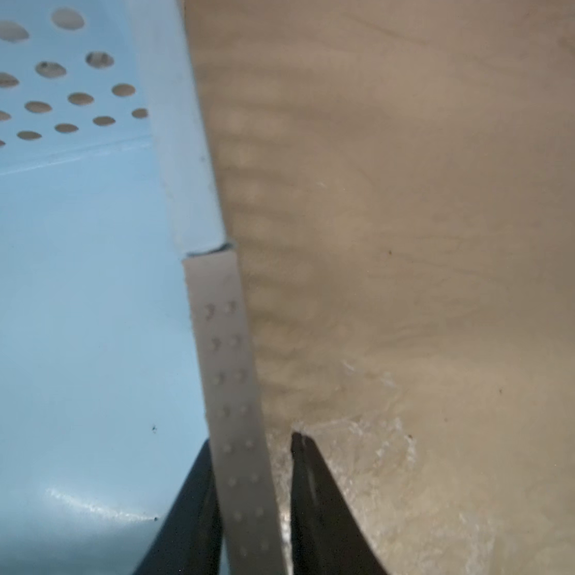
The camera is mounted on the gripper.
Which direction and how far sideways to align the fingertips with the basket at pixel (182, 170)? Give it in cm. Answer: Left by 1.7 cm.
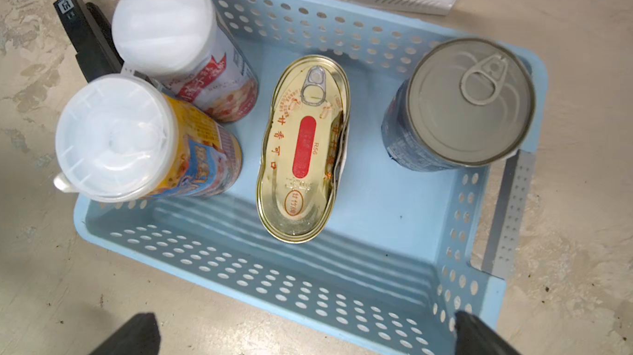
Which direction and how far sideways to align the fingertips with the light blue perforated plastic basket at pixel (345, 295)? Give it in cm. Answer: Right by 3.4 cm.
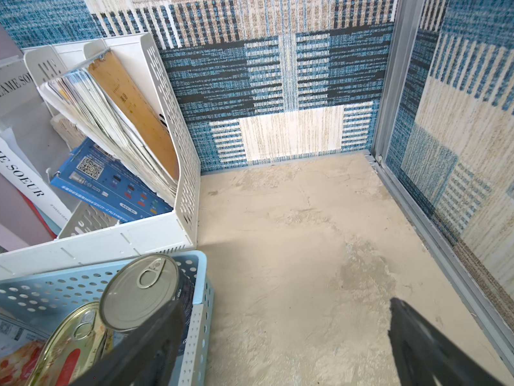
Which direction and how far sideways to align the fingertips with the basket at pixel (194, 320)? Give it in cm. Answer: Left by 9.4 cm.
